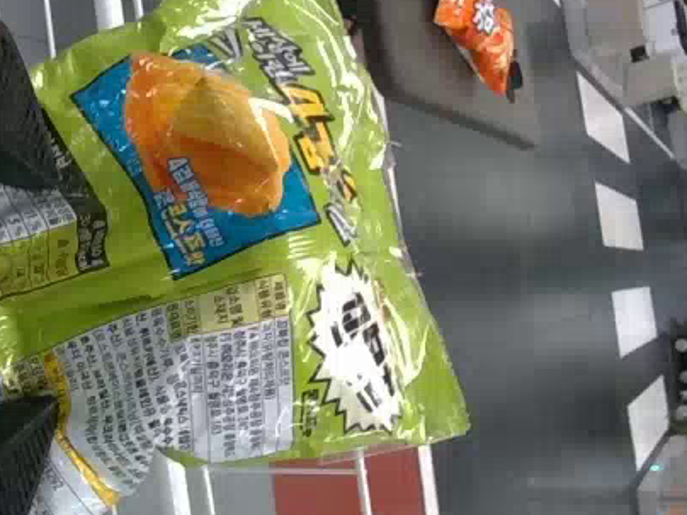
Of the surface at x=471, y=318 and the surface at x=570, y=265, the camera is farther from the surface at x=570, y=265.
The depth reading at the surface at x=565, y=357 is 4.23 m.
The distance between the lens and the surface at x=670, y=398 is 6.93 m.
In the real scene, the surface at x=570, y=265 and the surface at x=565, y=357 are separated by 0.73 m, point to point.
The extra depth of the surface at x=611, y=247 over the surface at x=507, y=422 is 2.42 m.
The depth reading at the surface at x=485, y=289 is 3.31 m.
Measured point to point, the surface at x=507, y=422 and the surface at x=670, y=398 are 4.46 m apart.
